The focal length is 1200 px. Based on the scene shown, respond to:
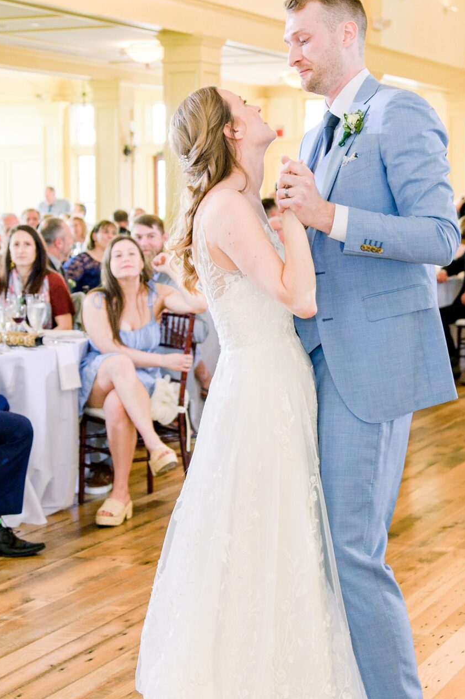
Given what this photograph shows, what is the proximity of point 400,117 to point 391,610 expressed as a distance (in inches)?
42.3

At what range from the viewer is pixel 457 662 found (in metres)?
3.77

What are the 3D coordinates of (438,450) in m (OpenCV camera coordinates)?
(1.20, 0.58, 7.03)

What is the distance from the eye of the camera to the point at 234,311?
2.74 meters

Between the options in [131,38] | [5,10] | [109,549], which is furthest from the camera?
[131,38]

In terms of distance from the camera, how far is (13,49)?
1487 cm

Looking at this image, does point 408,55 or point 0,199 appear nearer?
point 408,55

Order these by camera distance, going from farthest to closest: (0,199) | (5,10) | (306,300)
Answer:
(0,199), (5,10), (306,300)

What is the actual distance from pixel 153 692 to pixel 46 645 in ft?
4.28

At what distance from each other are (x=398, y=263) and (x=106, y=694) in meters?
1.68

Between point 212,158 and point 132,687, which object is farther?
point 132,687

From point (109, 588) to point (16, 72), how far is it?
12.8 metres

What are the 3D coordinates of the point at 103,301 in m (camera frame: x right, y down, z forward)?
(-0.61, -0.23, 5.68)

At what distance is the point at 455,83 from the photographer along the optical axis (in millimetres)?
17792

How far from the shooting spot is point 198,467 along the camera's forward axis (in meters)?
2.81

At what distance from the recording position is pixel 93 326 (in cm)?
567

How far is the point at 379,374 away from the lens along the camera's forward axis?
2578 mm

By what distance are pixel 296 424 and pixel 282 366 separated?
134 mm

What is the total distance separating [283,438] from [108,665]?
141 cm

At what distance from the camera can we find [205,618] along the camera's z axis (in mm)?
2682

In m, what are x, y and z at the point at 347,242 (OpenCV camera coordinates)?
(0.24, -0.22, 2.47)

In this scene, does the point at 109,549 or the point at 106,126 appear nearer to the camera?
the point at 109,549

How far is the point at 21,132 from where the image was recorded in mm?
20655
